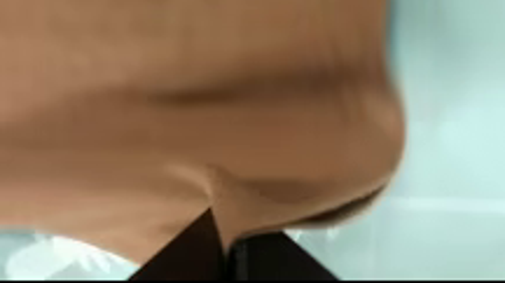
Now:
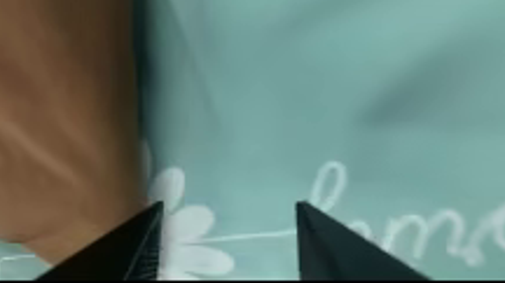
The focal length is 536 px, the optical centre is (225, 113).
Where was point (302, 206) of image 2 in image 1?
on the gripper
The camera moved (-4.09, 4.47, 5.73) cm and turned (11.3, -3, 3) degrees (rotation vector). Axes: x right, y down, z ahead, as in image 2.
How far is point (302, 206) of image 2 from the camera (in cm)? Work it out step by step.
In image 1: it moves with the camera, so can't triangulate
Depth by eye ≈ 18.9 cm
